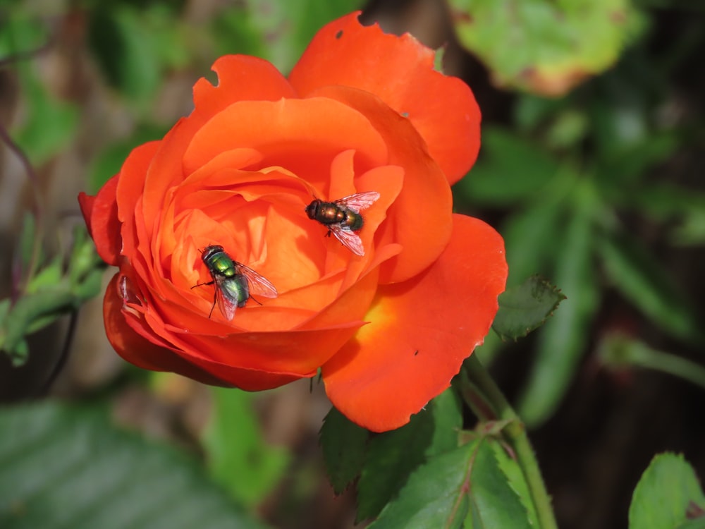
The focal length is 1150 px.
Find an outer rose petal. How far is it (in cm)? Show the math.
Position in the image: (420, 331)
Opposite edges: (348, 417), (498, 235)
Span in pixels = √((498 − 348)² + (417 − 235)²) = 236 px
Physical span ≈ 2.6 cm
Depth = focal length × physical span / span in pixels = 1150 × 2.6 / 236 = 12.7 cm
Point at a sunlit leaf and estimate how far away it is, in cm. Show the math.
Position in the image: (412, 455)
Opposite edges: (357, 518), (455, 400)
Span in pixels = √((455 − 357)² + (518 − 400)²) = 153 px
Physical span ≈ 1.9 cm
Depth = focal length × physical span / span in pixels = 1150 × 1.9 / 153 = 14.3 cm
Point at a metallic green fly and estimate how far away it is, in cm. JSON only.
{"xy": [233, 281], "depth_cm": 13.2}
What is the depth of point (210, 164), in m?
0.13
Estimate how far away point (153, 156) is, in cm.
12.7
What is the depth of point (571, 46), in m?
0.21
